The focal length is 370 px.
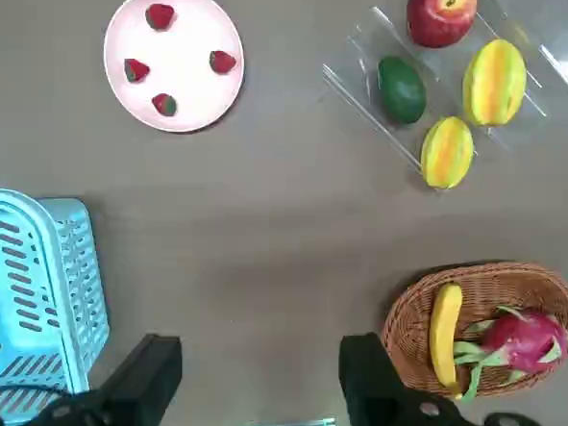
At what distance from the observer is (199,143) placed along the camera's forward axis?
1.926 ft

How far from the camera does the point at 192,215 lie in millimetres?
608

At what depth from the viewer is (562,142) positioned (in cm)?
62.1

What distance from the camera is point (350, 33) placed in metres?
0.568

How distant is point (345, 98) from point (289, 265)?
11.31 inches

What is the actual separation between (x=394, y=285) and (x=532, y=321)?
0.727 feet

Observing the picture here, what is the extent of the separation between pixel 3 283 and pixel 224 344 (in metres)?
0.377

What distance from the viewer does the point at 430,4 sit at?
41.9cm

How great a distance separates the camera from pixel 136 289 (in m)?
0.626

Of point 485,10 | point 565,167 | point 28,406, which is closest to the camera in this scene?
point 28,406

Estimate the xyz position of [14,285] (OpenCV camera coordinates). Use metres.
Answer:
(-0.443, 0.119, 0.606)

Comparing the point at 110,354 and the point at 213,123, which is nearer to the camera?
the point at 213,123

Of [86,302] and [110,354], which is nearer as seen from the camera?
[86,302]

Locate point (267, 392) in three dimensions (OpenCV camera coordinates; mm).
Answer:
(-31, 335, 680)

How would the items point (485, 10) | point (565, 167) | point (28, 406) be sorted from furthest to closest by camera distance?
point (565, 167)
point (485, 10)
point (28, 406)

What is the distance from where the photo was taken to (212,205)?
0.607m

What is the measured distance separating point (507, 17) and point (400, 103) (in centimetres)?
24.7

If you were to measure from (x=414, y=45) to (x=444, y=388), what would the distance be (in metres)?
0.576

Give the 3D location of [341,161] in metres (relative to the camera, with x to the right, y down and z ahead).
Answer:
(0.093, -0.084, 0.605)

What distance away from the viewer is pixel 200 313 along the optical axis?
64.2cm

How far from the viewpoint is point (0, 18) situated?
537 millimetres

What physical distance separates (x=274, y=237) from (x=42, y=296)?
0.398 metres

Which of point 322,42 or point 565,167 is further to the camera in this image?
point 565,167
